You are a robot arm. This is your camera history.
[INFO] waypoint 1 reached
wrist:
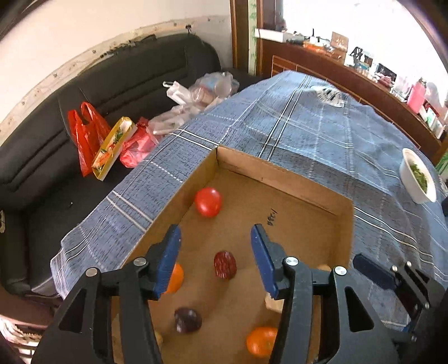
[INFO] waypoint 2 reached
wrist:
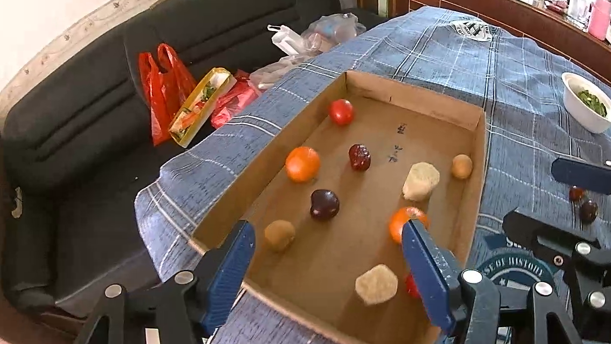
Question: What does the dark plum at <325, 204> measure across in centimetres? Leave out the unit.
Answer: 2.6

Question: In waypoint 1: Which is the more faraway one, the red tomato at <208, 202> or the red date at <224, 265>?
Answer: red tomato

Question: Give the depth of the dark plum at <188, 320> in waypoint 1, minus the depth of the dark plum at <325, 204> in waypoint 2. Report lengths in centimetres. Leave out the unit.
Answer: -11.2

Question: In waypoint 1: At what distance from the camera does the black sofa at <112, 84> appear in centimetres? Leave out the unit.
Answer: 70.5

